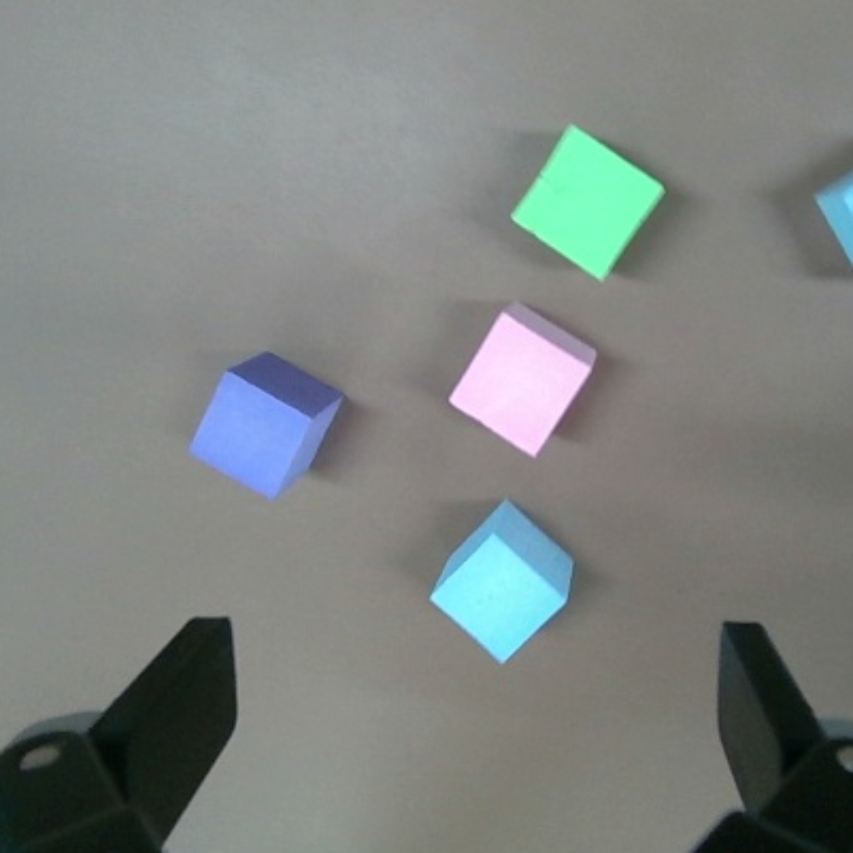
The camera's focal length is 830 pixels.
shift to point the jaws at the spare blocks: right: 7 mm, up: 22 mm
approach-axis distance from fingertips to the spare blocks: 308 mm
